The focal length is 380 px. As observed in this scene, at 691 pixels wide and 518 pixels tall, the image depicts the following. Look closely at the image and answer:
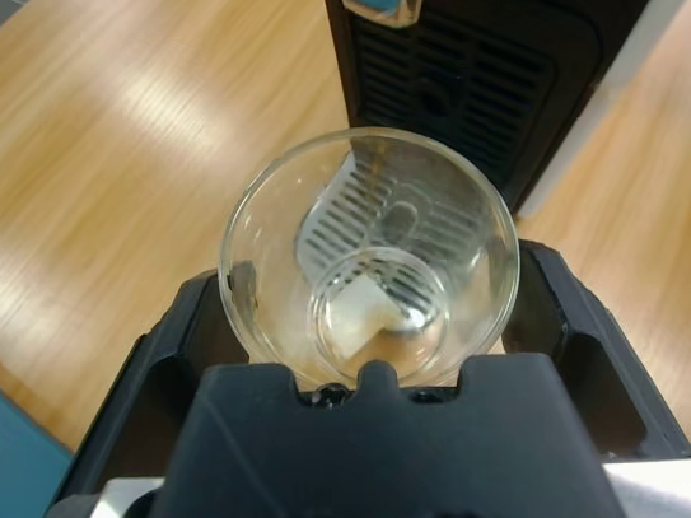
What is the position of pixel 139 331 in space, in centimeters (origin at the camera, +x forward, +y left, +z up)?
(20.5, 10.8, -3.9)

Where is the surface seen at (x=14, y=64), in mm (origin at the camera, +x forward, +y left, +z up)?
(293, 240, 141)

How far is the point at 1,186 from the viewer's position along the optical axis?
253mm

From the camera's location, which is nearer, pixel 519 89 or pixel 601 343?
pixel 601 343

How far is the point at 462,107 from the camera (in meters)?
0.130

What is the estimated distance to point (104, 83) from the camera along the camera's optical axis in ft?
0.898

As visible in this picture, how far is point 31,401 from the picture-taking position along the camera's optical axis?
0.199 m

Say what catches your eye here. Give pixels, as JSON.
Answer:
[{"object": "clear glass", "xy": [368, 289]}]

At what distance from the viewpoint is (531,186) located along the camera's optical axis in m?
0.160

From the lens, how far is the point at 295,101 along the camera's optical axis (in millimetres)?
249

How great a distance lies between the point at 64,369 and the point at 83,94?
0.603 feet

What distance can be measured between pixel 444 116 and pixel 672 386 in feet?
0.533

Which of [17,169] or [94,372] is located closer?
[94,372]

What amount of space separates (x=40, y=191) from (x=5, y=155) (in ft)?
0.145

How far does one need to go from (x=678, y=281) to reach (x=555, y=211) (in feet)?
0.227

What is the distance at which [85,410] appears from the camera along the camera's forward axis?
0.635 ft

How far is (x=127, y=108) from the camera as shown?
0.862 feet

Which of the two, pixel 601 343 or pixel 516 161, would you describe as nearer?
pixel 601 343
